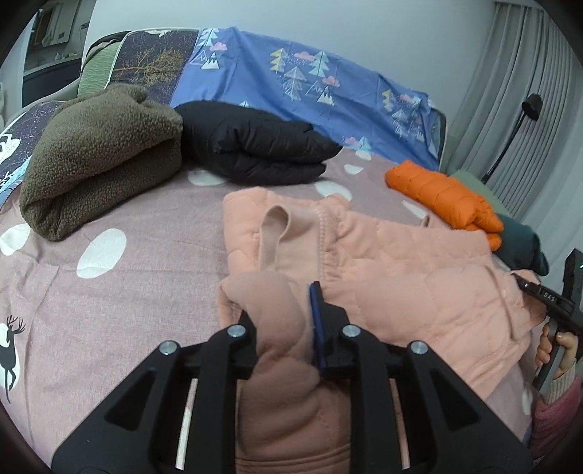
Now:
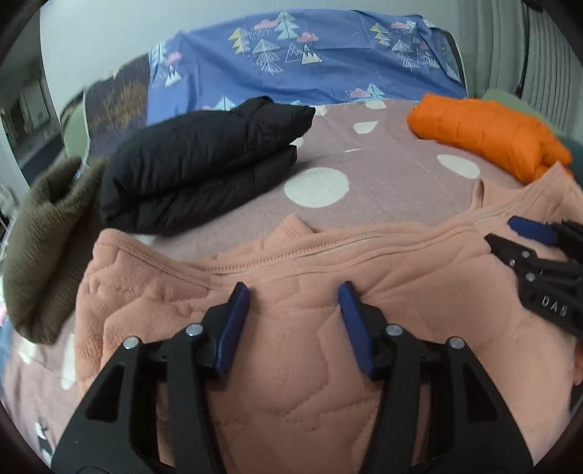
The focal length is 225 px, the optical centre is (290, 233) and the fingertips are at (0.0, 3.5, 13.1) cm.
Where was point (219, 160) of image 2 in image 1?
[290, 153]
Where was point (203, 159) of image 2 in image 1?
[283, 147]
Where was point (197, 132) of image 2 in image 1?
[281, 128]
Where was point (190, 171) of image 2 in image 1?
[273, 151]
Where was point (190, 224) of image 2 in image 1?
[259, 182]
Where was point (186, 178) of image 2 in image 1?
[270, 154]
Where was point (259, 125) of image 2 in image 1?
[313, 142]
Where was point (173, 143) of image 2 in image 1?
[269, 128]
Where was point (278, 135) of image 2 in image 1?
[321, 154]
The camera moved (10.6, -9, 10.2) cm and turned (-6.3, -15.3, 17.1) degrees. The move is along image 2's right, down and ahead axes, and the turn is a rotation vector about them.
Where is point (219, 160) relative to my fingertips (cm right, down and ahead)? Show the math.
In image 1: (290, 153)
Lens distortion: small
Corrected for the turn = (290, 153) rotated by (6.3, 15.3, -17.1) degrees = (322, 117)
Parallax in x = 322 − 219 = 103 px
Pixels from centre = 322 − 290 = 32 px
Depth = (focal length × move right − pixels from centre × move ahead) ÷ parallax = (225 × 10.6 − 32 × 10.2) ÷ 103 = (2385 − 326.4) ÷ 103 = 2058.6 ÷ 103 = 20.0 cm
Right of the camera ≈ -6.8 cm
Down from the camera ≈ -6.9 cm
From the fingertips = (right, down, depth) − fingertips = (-6.8, -6.9, 20.0) − (0.0, 3.5, 13.1) = (-6.8, -10.4, 6.9) cm
Is that point where the fingertips would close? no
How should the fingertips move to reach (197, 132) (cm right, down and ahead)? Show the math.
In image 1: (281, 128)
Lens distortion: too large to triangulate
Estimated depth ≈ 18.5 cm
Right of the camera ≈ -8.9 cm
Down from the camera ≈ -9.6 cm
From the fingertips = (right, down, depth) − fingertips = (-8.9, -9.6, 18.5) − (0.0, 3.5, 13.1) = (-8.9, -13.1, 5.4) cm
Is that point where the fingertips would close? no
